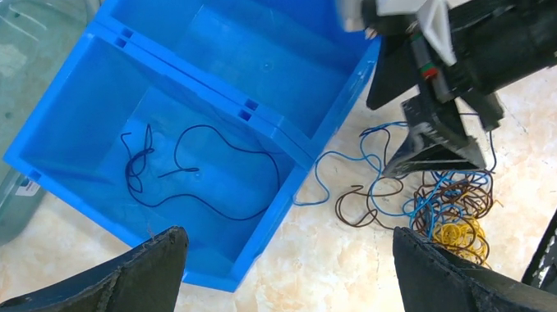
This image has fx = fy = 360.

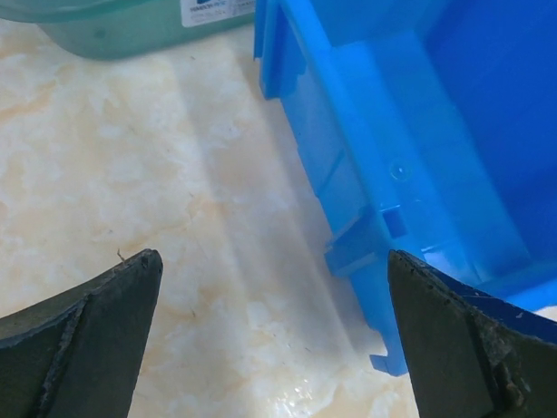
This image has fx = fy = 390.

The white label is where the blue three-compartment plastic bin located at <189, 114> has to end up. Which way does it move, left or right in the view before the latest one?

left

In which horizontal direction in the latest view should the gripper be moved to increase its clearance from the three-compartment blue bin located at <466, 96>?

left

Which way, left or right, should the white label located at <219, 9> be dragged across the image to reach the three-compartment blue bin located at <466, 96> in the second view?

right

